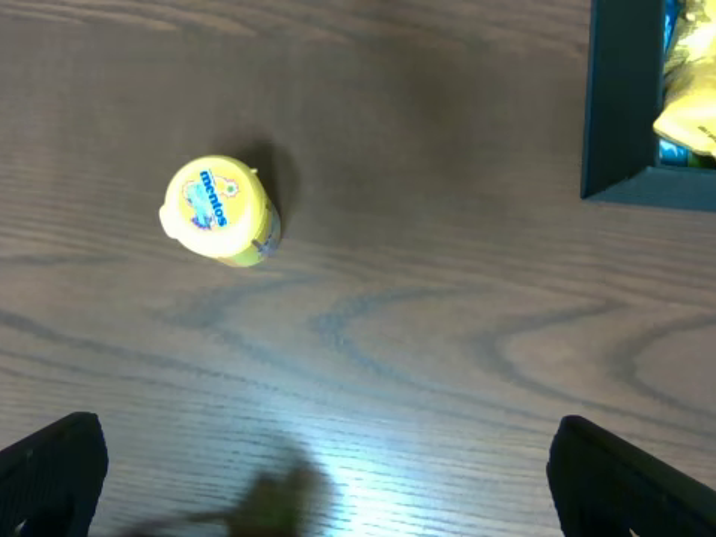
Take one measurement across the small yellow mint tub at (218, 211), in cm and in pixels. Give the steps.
Actual span: about 5.4 cm
Edges: (203, 254), (247, 166)
Apparent span = sqrt((247 - 203)^2 + (254 - 166)^2) = 98 px
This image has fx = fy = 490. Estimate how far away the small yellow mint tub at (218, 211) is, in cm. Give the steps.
Distance from the camera = focal length * actual span / apparent span = 490 * 5.4 / 98 = 27.0 cm
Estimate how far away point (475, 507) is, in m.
0.330
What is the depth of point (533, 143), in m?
0.352
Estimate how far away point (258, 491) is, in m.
0.337
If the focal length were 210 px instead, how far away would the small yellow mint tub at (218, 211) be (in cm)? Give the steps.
Distance from the camera = focal length * actual span / apparent span = 210 * 5.4 / 98 = 11.6 cm
